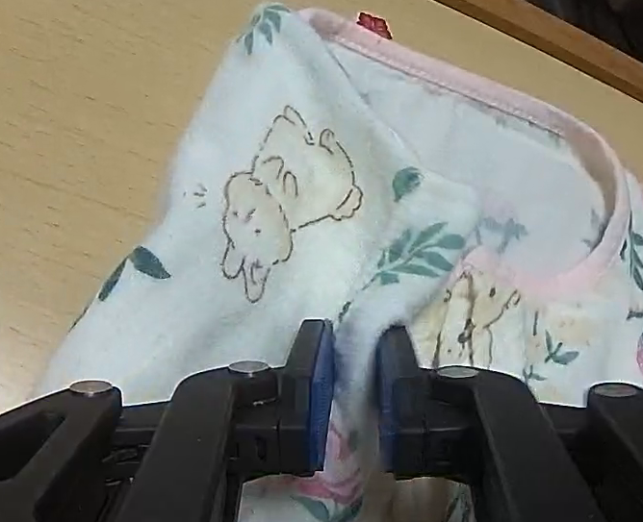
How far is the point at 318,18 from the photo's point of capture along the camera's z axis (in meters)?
0.208

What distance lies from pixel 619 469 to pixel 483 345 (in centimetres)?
9.3

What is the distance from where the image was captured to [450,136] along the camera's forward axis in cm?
22.3

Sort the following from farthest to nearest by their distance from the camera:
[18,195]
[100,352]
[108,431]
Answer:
[18,195]
[100,352]
[108,431]

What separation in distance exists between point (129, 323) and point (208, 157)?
0.046m

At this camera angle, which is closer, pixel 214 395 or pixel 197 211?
pixel 214 395

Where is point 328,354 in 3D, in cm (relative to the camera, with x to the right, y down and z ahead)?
(0.1, 1.7, 13.3)

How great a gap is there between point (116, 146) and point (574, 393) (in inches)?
5.48

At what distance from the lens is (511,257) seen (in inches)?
8.39

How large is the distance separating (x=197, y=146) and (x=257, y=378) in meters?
0.072

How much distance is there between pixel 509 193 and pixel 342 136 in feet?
0.242

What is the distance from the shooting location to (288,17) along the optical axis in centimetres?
19.0

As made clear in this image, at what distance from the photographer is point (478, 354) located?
0.173 m

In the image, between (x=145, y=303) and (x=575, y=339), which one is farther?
(x=575, y=339)

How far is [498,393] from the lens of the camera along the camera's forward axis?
101 mm

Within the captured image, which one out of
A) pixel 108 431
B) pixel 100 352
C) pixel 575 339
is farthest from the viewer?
pixel 575 339

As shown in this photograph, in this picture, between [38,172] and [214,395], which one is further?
[38,172]

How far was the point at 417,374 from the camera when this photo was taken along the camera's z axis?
0.388 feet

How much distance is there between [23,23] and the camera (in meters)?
0.182

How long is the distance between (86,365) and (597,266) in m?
0.164

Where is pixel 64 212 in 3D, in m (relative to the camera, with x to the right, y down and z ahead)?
(-0.063, -0.011, 0.167)

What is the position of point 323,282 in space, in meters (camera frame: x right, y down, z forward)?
(0.000, 0.005, 0.157)

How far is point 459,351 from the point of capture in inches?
6.71
